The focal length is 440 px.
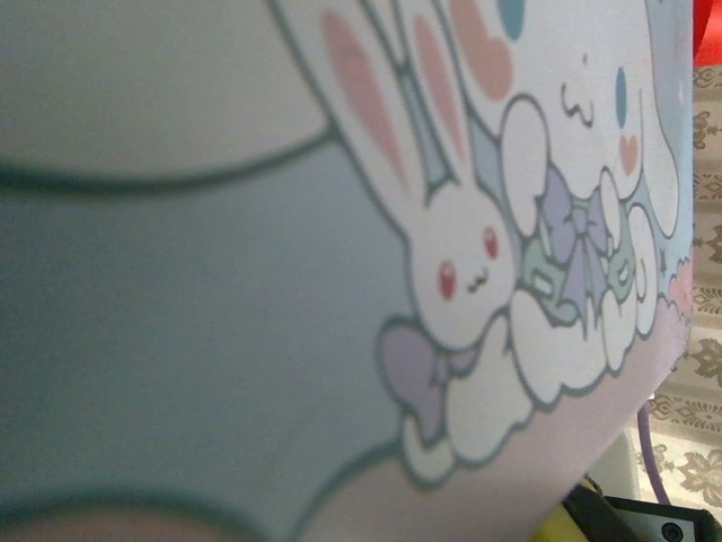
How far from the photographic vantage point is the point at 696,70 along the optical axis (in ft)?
1.817

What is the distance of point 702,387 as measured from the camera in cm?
53.3

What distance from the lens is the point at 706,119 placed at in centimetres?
54.6

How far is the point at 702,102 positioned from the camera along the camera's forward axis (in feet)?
1.799

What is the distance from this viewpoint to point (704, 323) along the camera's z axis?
0.536 meters

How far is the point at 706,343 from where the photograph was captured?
0.534 m
